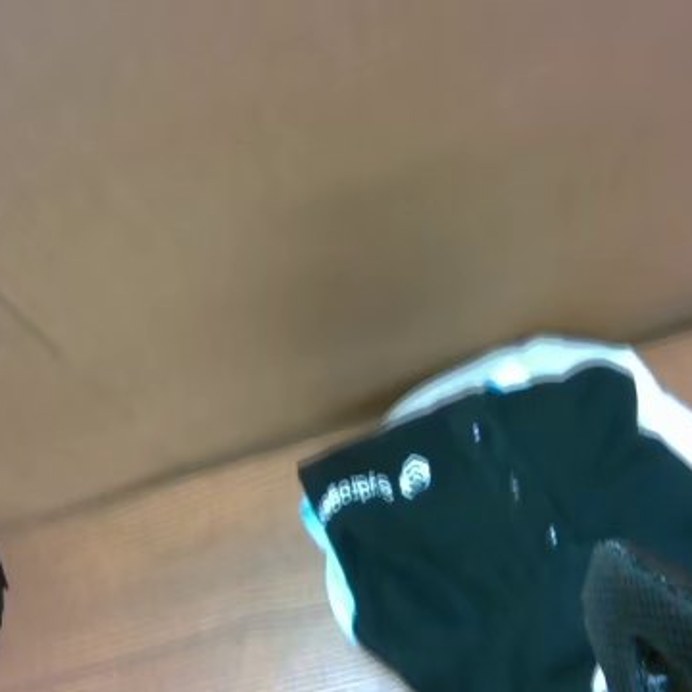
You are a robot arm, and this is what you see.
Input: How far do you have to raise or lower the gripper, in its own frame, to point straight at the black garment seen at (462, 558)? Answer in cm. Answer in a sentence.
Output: It's 20.2 cm down in the gripper's frame.
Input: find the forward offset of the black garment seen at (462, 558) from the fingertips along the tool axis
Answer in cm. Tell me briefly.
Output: 21.6 cm more.
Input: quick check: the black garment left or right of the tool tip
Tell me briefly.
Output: Right, that's it.
